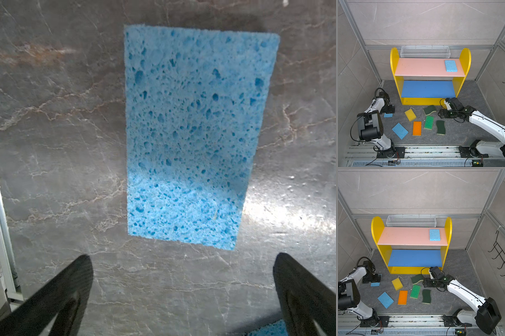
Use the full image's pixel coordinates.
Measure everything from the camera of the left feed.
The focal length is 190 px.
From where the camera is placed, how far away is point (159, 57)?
0.093 metres

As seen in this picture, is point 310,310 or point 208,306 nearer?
point 310,310

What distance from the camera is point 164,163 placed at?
114 mm

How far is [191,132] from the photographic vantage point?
10.4cm

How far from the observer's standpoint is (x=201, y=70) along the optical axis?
92mm

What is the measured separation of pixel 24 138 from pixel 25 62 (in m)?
0.048

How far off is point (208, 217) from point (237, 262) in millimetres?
54

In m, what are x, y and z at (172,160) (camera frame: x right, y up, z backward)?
(0.003, 0.004, -0.112)

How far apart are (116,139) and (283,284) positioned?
120 mm

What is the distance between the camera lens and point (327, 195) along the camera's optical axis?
115 mm

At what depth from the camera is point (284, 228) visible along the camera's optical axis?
5.09 inches

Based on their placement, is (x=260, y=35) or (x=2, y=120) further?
(x=2, y=120)

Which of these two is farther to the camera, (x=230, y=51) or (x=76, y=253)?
(x=76, y=253)

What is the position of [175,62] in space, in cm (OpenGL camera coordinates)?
(0.4, 5.0, -9.3)

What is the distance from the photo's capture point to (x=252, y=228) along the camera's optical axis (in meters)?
0.134

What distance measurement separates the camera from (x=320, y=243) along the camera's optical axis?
0.422 feet

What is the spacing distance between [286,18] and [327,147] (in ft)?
0.236
